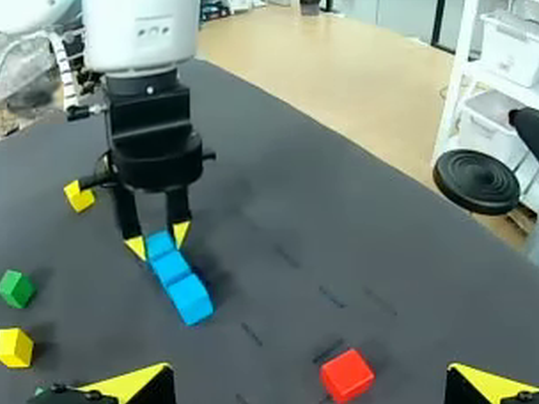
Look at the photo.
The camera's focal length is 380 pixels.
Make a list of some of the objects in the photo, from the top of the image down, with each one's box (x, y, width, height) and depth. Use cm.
- clear plastic storage bin: [457, 92, 70, 76]; 141.1 cm
- yellow cube: [64, 181, 32, 32]; 42.3 cm
- blue cube: [145, 230, 31, 34]; 36.0 cm
- blue cube: [149, 252, 42, 37]; 34.1 cm
- blue cube: [167, 275, 46, 51]; 32.2 cm
- red cube: [319, 349, 55, 55]; 27.6 cm

